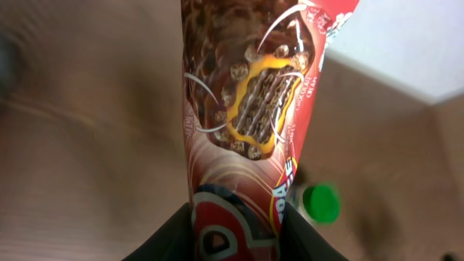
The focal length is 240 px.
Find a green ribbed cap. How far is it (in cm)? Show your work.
Location: (321, 199)
Edge pixels: (321, 185), (321, 223)
Span in pixels = 223 - 185 = 38 px
Physical span ≈ 6.1 cm
Distance from the camera = focal length * physical span / span in pixels = 240 * 6.1 / 38 = 38.5 cm
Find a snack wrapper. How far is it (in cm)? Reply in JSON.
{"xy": [257, 40], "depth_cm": 6.6}
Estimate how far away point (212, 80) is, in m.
0.068
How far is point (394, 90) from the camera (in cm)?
79.2
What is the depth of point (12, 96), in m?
0.308
